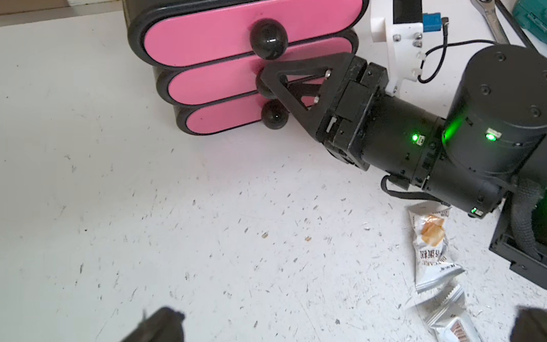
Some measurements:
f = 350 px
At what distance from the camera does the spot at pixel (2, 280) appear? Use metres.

0.388 metres.

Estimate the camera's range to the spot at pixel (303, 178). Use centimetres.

39.9 centimetres.

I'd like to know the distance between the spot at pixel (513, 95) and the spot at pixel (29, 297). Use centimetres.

42.7 centimetres.

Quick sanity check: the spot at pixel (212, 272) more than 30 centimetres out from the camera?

Yes.

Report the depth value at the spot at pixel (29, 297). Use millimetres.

381 millimetres.

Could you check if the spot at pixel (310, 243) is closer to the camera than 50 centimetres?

Yes.

